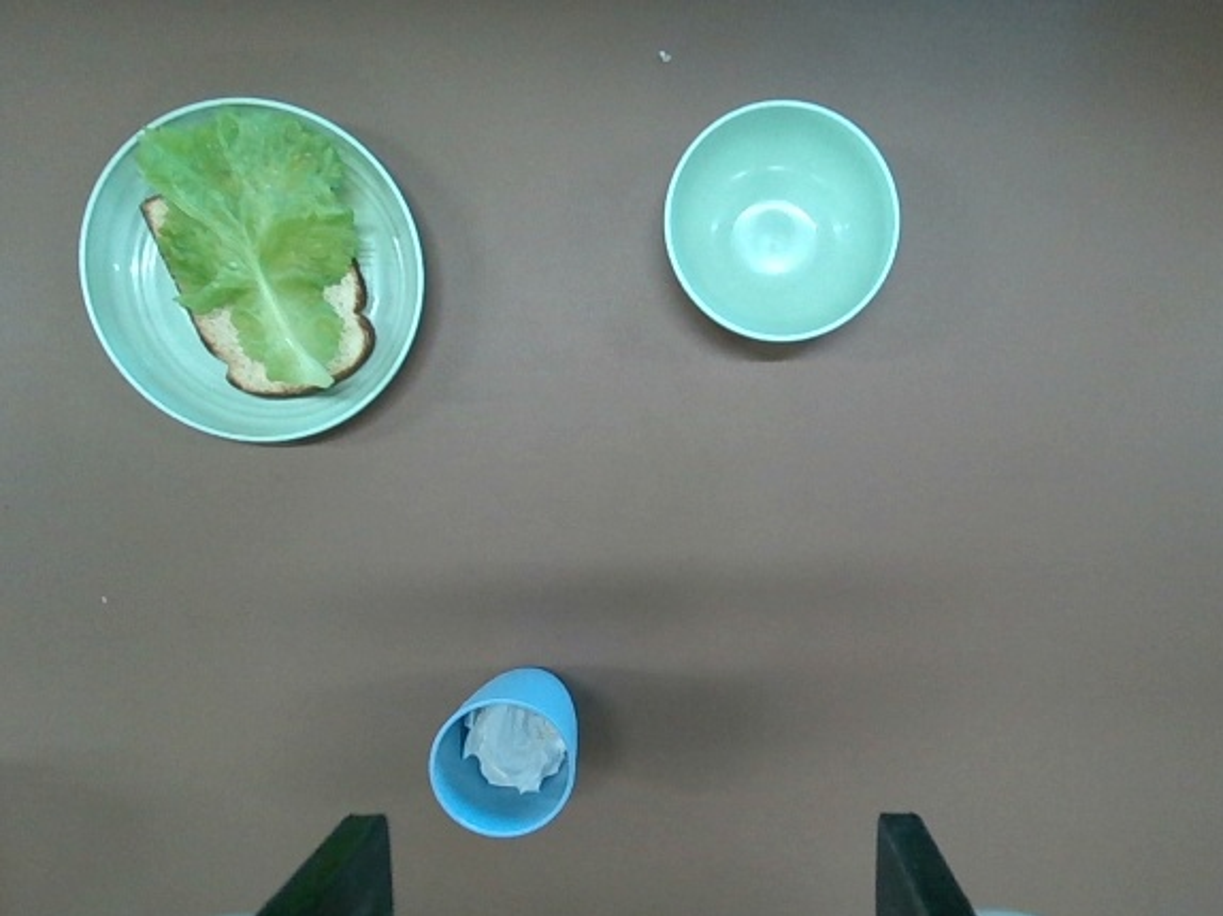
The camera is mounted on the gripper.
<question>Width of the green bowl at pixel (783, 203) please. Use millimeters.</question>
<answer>134mm</answer>
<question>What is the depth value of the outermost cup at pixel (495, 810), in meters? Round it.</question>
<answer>0.48m</answer>
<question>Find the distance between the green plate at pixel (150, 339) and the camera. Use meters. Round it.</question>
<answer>0.50m</answer>
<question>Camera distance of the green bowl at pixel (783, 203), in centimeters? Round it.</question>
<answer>51cm</answer>
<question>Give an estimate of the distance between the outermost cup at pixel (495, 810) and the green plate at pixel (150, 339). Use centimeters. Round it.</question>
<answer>35cm</answer>
